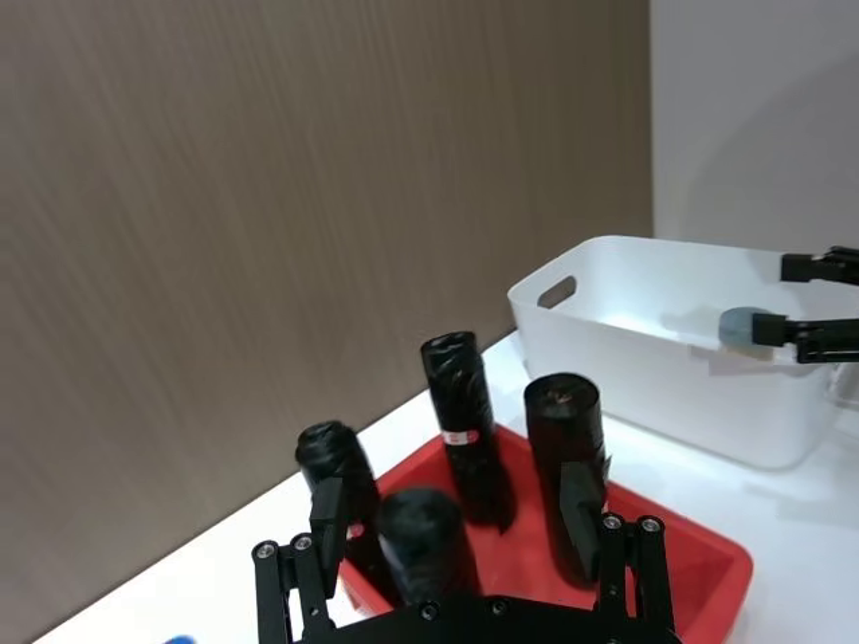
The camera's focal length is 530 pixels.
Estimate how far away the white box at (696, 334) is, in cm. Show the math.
True size ≈ 29.6 cm
Edges: (528, 277), (831, 381)
Size in the image = sqrt((831 - 528)^2 + (381 - 277)^2) = 320 px
Depth = focal length * true size / size in the image = 530 * 29.6 / 320 = 49.0 cm
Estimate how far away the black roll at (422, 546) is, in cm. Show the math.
True size ≈ 4.1 cm
Edges: (386, 557), (465, 535)
Size in the image = sqrt((465 - 386)^2 + (557 - 535)^2) = 82 px
Depth = focal length * true size / size in the image = 530 * 4.1 / 82 = 26.5 cm
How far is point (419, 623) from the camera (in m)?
0.134
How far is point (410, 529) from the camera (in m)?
0.256
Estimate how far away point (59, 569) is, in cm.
44.4
